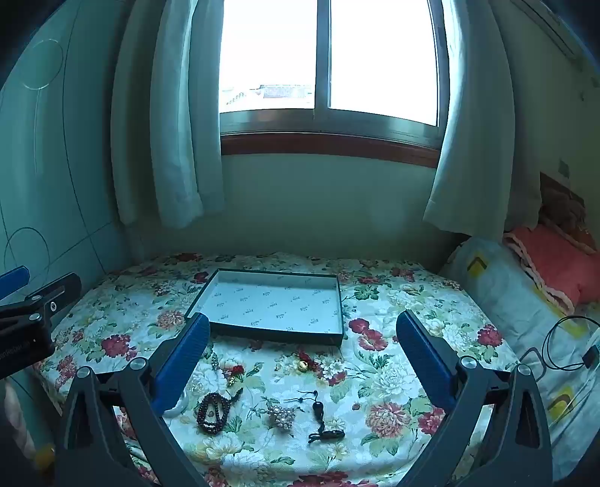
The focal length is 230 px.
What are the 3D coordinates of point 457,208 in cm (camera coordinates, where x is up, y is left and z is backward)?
(13.6, -49.1, -60.3)

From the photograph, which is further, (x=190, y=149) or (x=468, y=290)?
(x=468, y=290)

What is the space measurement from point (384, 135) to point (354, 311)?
0.661 metres

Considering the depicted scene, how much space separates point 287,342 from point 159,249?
0.749 meters

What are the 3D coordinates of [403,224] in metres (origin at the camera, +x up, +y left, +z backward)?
(0.099, -0.383, -0.810)

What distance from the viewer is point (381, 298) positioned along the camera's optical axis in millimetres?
561

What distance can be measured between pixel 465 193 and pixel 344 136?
1.427 feet

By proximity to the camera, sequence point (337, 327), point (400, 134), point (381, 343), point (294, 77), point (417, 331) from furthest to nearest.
point (400, 134) → point (294, 77) → point (337, 327) → point (381, 343) → point (417, 331)

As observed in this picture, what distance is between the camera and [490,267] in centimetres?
56.5

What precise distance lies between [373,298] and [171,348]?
54.6 cm

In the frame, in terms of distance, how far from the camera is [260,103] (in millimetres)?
758

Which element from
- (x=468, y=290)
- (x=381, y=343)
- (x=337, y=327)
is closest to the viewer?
(x=381, y=343)

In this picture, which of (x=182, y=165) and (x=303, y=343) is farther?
(x=182, y=165)

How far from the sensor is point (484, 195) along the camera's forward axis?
564mm

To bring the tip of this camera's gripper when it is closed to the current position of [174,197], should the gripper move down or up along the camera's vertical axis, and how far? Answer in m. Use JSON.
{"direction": "up", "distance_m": 0.186}

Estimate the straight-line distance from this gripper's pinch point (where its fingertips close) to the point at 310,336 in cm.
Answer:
31.2

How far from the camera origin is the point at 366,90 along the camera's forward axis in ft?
2.327

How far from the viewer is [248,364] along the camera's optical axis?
37.6cm

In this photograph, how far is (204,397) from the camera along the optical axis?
292 mm

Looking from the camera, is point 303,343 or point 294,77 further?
point 294,77

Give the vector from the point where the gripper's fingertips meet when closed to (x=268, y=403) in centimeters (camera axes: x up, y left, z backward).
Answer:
(-20.7, 5.5, -17.6)

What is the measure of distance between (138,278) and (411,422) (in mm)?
800

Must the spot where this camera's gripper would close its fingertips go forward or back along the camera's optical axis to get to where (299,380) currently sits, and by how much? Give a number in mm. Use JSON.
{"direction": "forward", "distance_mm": 220}

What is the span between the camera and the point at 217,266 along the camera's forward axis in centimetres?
72.8

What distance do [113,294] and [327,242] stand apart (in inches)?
29.68

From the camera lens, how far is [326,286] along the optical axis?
0.600 meters

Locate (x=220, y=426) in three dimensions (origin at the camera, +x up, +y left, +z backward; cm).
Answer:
(-25.9, 12.1, -24.9)
